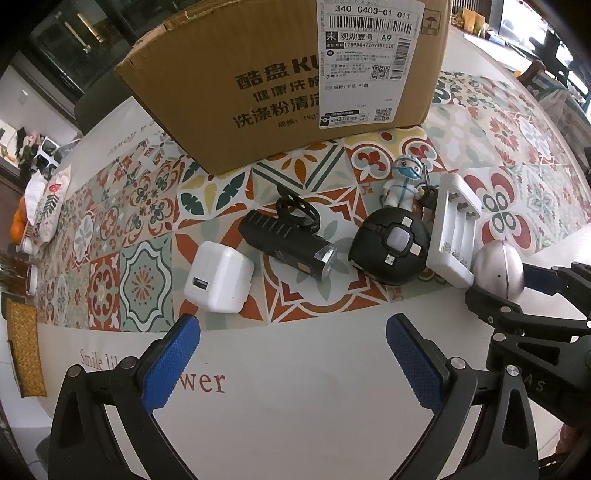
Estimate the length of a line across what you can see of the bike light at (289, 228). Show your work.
Actual size ≈ 6.1 cm
Edge pixels: (262, 213), (336, 256)
Size in pixels = sqrt((336 - 262)^2 + (256 - 213)^2) = 86 px
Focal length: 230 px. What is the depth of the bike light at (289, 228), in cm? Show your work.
Distance from the camera = focal length * actual size / size in pixels = 230 * 6.1 / 86 = 16.3 cm
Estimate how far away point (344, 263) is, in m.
0.17
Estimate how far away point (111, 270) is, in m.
0.22
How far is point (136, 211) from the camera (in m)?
0.23
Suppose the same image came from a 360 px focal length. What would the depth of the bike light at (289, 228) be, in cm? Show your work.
Distance from the camera = focal length * actual size / size in pixels = 360 * 6.1 / 86 = 25.5 cm
